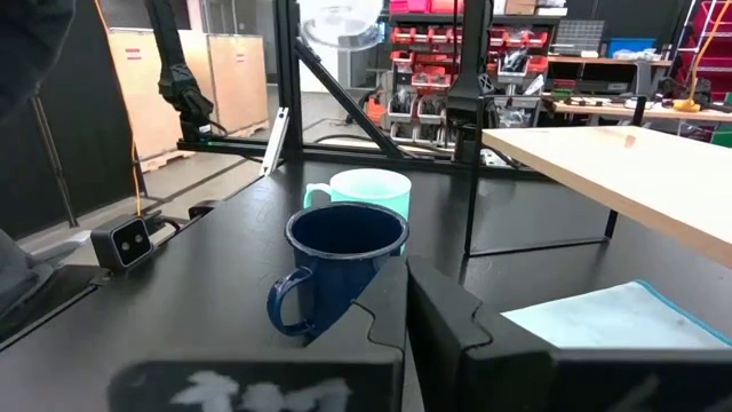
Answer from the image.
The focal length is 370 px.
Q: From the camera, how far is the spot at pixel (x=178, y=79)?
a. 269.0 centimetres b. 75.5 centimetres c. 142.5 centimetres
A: b
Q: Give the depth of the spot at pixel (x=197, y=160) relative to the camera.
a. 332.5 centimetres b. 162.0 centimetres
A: a
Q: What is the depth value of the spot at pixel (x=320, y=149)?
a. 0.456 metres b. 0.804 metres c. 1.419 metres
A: b
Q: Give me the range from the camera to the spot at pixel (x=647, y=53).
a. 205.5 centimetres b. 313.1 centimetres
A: b
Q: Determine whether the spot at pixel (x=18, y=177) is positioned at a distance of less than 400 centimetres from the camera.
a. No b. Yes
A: b
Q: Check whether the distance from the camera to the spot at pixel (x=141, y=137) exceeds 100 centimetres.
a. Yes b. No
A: a
